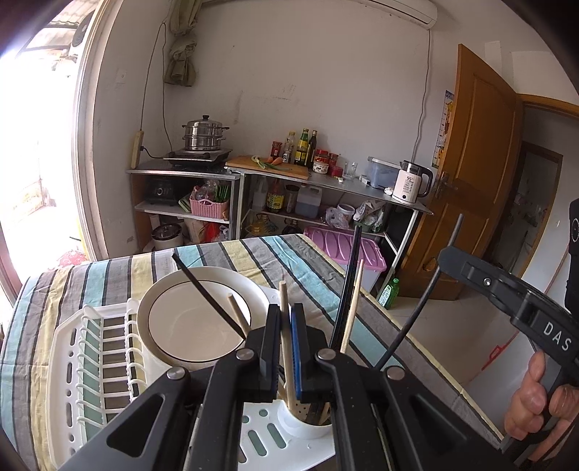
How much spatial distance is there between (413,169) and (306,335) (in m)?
1.272

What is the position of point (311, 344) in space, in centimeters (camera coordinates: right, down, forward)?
(1.0, 3.8, 8.7)

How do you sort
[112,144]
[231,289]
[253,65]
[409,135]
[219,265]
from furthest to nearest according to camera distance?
[409,135], [253,65], [112,144], [219,265], [231,289]

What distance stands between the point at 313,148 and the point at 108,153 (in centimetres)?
129.3

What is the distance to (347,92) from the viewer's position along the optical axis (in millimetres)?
1186

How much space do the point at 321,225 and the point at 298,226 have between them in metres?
0.176

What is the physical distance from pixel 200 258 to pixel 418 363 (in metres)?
0.454

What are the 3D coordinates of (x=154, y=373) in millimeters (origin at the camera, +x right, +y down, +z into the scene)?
(-164, 148, 211)

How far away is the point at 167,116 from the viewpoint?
1.212 metres

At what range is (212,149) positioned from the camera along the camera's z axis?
3.895 ft

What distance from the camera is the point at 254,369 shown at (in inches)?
2.98

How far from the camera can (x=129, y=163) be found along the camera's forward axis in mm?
1029

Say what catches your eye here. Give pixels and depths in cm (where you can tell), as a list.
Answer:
- pale wooden chopstick (286, 326): 11.4 cm
- white plate (195, 322): 23.3 cm
- white drying rack (72, 362)
- white utensil cup (306, 428): 15.8 cm
- striped cloth (318, 261): 50.4 cm

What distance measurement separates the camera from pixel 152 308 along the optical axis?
0.218 meters

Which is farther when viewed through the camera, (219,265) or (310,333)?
(219,265)

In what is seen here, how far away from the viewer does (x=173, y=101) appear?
119.6 centimetres

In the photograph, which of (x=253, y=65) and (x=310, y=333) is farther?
(x=253, y=65)

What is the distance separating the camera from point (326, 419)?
0.159 meters
